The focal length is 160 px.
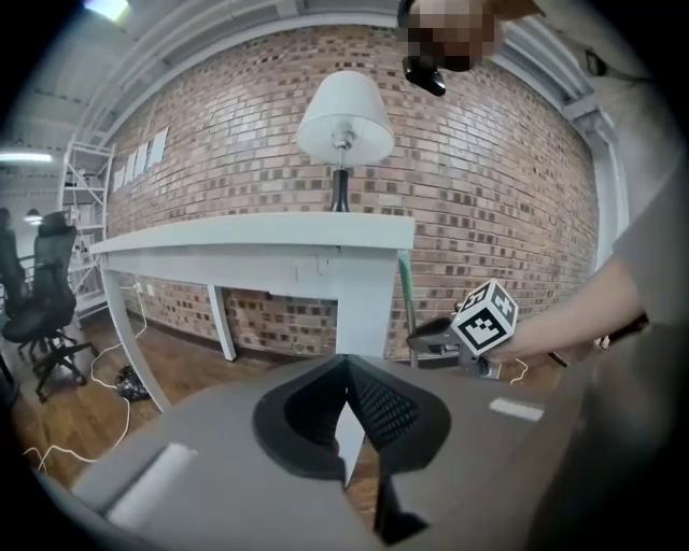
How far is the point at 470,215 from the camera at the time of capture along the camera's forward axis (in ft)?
2.213

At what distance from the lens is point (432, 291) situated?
2.498ft

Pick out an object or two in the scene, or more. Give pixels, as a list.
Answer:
- handle [407,301]
- lamp [346,113]

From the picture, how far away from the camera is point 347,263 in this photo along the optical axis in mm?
137

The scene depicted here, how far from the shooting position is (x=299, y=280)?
0.476ft

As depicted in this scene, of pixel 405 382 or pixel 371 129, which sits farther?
pixel 371 129

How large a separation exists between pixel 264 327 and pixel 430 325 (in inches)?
33.19

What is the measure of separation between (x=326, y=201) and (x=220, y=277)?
0.635 meters

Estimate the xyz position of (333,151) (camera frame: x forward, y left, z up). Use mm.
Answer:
(317, 24, 282)

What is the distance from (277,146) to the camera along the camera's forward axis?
0.634 m

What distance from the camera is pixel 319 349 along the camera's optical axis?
84.9 cm

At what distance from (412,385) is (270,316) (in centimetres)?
88.3

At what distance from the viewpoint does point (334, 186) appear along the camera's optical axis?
1.065ft

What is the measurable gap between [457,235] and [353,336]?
81.7cm

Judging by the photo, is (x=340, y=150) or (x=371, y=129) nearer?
(x=371, y=129)

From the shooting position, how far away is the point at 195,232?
0.387ft

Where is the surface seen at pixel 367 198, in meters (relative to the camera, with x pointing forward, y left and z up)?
(0.682, -0.107, 0.341)

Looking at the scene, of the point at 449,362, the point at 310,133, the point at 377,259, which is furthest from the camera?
the point at 449,362
